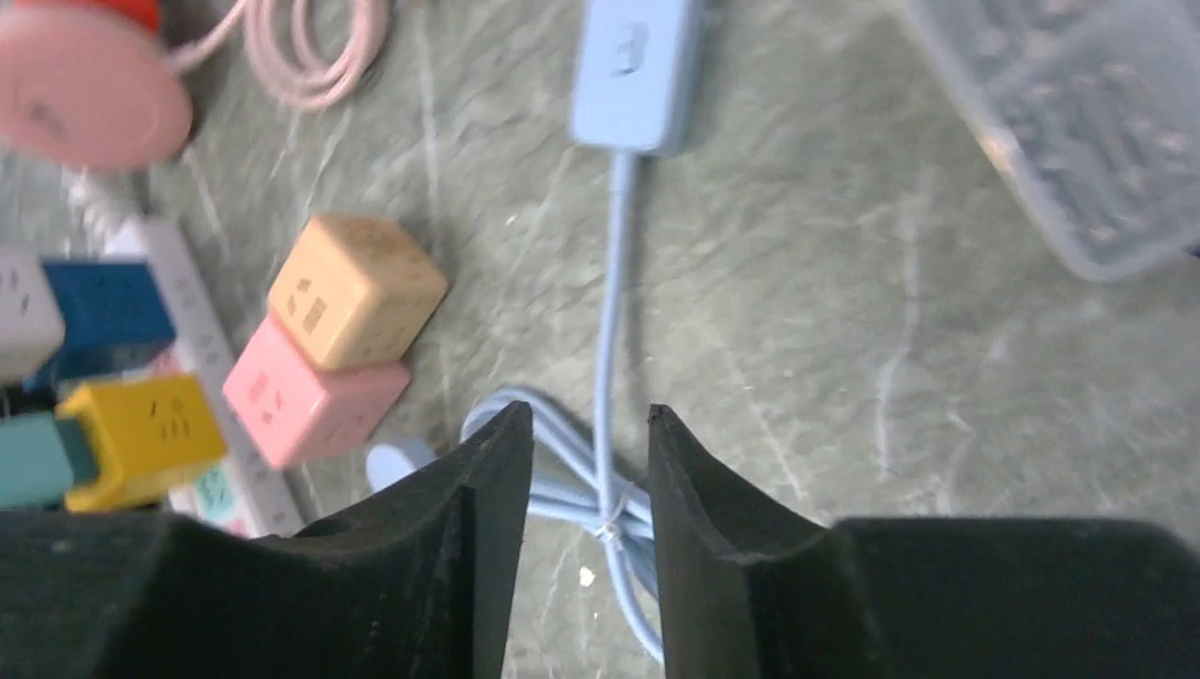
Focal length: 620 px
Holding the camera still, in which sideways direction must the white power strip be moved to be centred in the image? Right
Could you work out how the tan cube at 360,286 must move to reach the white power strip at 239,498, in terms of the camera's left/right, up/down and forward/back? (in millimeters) Left: 114 mm, down: 122 mm, forward: 97 mm
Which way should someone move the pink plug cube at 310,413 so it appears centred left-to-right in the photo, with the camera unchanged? Right
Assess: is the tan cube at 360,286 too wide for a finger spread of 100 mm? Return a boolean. False
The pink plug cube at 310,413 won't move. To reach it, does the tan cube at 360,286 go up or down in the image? Down
